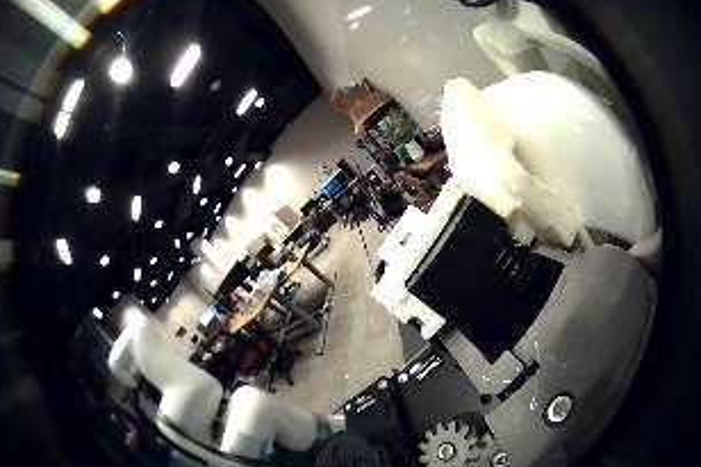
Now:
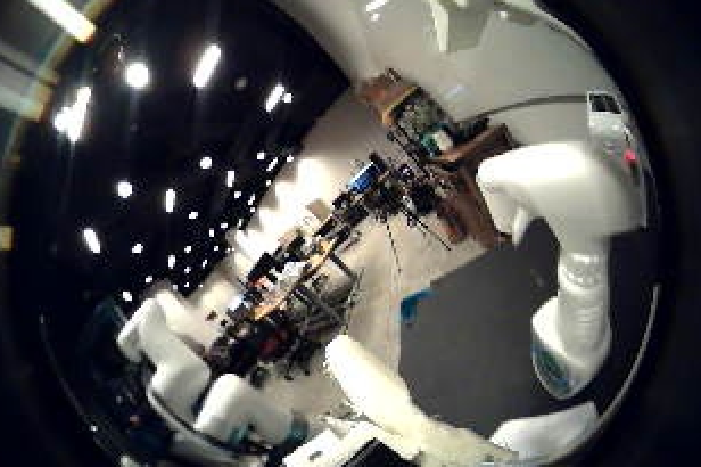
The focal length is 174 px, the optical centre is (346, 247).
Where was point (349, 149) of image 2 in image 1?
[316, 155]
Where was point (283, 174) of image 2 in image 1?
[250, 180]
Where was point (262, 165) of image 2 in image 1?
[230, 171]
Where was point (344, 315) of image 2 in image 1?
[322, 320]
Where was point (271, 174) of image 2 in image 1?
[238, 180]
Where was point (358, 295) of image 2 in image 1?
[334, 299]
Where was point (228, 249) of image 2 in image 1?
[194, 260]
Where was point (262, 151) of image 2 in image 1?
[230, 156]
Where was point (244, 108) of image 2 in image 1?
[215, 111]
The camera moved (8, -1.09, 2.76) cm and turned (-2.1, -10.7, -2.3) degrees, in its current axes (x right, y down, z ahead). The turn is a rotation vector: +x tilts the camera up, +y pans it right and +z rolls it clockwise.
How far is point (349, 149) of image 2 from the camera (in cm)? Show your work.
Match in image 1: (316, 155)
Lens distortion: too large to triangulate
Depth by eye ≈ 500.5 cm
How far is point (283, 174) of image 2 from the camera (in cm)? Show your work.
Match in image 1: (250, 180)
Lens distortion: too large to triangulate
Depth by eye ≈ 594.3 cm
